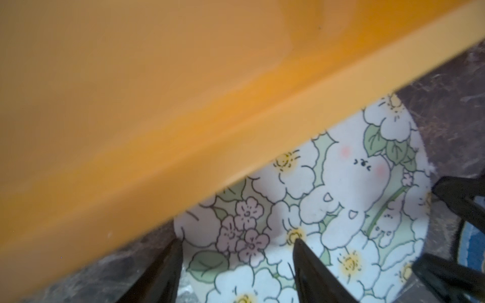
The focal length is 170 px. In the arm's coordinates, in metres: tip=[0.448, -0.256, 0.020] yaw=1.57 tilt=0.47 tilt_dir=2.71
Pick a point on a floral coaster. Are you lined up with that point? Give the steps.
Floral coaster: pixel (342, 194)
Spot straight below the gripper: (236, 240)
Error right in the picture ≈ 0.072 m
Error up in the picture ≈ 0.022 m
Picture right, in the arm's axes = (cos(yaw), sin(yaw)) = (cos(1.57), sin(1.57)) = (0.001, 1.000)
Picture up, in the arm's axes = (-sin(yaw), cos(yaw)) = (-1.000, 0.001)
Move = error right × picture right + error up × picture up = 0.072 × (0.001, 1.000) + 0.022 × (-1.000, 0.001) = (-0.022, 0.072) m
Goal = tip + move = (0.448, -0.256) + (-0.022, 0.072) = (0.426, -0.184) m
Distance to move = √((-0.022)² + 0.072²) = 0.075 m
Lined up (within 0.02 m)? 0.075 ≥ 0.02, so no
